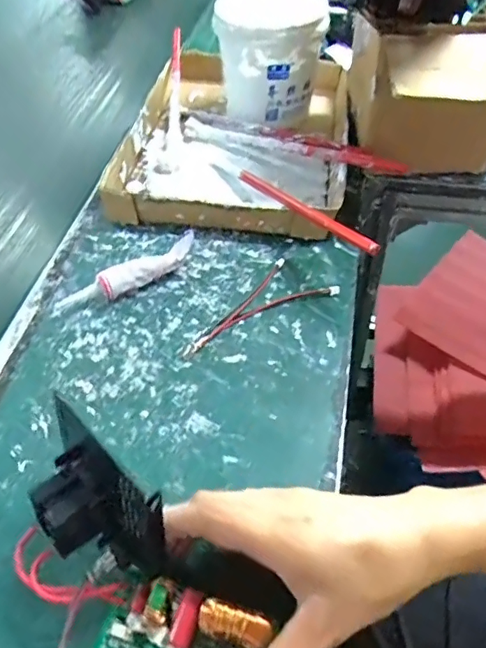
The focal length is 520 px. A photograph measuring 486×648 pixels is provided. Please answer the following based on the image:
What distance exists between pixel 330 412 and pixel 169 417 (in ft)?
0.395

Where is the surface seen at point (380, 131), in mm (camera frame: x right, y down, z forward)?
(147, -206, 556)

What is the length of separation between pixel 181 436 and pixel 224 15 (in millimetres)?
494

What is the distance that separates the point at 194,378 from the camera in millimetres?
407

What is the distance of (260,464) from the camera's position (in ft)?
1.183

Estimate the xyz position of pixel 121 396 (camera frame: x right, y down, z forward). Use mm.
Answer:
(-93, 56, 397)

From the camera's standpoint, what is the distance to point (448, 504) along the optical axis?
0.965 feet

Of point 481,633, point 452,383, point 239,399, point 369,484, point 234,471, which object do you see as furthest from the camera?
point 369,484

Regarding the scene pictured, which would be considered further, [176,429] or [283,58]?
[283,58]

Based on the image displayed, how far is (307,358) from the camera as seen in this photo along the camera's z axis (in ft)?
1.366

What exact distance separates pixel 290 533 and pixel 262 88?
51.5 centimetres

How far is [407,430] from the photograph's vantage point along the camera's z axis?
0.891m

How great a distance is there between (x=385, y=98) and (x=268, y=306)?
0.236 m

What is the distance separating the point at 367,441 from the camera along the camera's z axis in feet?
3.908

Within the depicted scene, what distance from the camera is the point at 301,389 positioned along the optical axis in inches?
15.69

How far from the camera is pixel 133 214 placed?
523mm

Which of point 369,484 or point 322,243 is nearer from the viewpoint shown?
point 322,243

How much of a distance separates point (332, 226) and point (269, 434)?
17.8cm

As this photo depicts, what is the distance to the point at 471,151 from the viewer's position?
1.641 ft

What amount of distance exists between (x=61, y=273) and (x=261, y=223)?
196 mm

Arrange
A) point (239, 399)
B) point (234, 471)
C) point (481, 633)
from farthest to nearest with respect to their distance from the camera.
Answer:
point (481, 633), point (239, 399), point (234, 471)

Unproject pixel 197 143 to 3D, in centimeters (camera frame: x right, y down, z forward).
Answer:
(-5.5, -21.6, 62.2)

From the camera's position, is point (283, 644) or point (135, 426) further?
point (135, 426)
